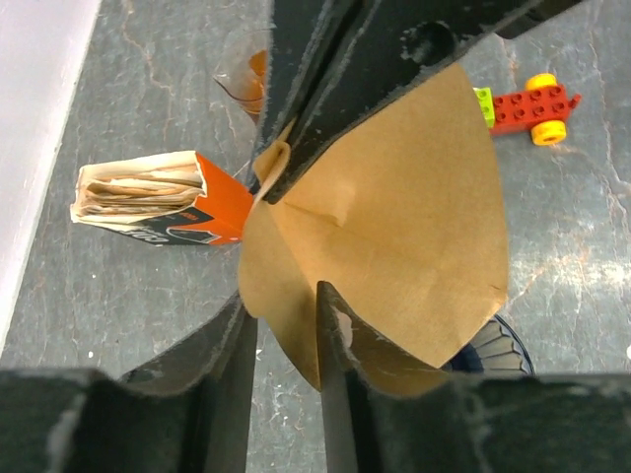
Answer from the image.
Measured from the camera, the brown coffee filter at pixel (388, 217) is 16.5 centimeters away.
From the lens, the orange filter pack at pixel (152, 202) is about 38.3 centimeters away.
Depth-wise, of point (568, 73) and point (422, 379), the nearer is point (422, 379).
